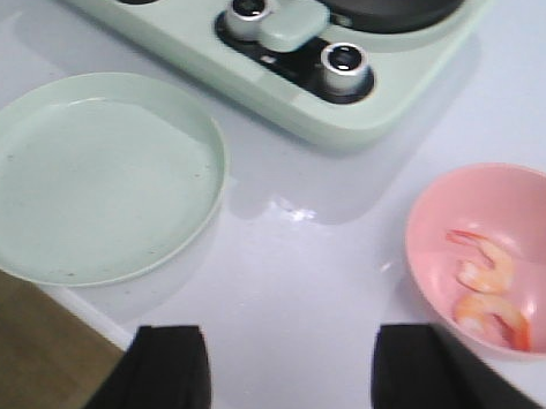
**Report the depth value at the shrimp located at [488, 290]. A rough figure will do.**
Its depth is about 0.38 metres.

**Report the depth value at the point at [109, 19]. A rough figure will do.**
Its depth is about 0.47 metres.

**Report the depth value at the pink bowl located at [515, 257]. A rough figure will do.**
Its depth is about 0.39 metres.

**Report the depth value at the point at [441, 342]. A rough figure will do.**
Its depth is about 0.10 metres.

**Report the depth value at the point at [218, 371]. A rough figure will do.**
Its depth is about 0.35 metres.

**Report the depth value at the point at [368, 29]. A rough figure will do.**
Its depth is about 0.43 metres.

